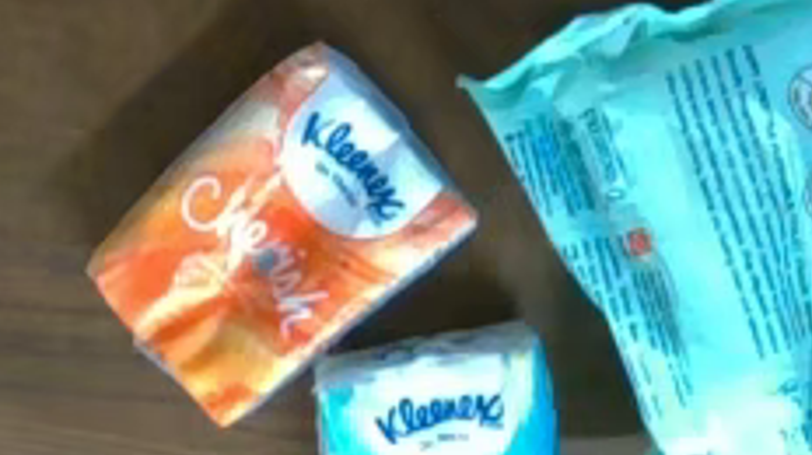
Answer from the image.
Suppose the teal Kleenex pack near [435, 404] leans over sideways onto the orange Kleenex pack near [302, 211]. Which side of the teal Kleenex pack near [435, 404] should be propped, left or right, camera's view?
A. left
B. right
A
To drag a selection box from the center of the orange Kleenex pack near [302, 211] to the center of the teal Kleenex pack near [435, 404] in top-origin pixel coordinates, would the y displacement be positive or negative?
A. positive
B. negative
A
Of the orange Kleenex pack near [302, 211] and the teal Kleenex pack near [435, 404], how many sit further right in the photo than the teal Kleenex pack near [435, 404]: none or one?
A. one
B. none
B
